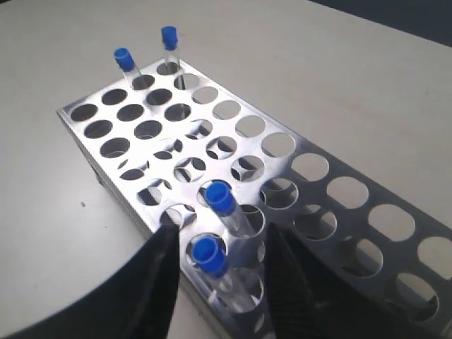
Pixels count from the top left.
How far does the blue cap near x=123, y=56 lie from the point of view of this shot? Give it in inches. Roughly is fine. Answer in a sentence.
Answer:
As far as I can tell, the blue cap near x=123, y=56 is 10 inches from the camera.
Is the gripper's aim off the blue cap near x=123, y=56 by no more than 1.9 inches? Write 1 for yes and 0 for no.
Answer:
0
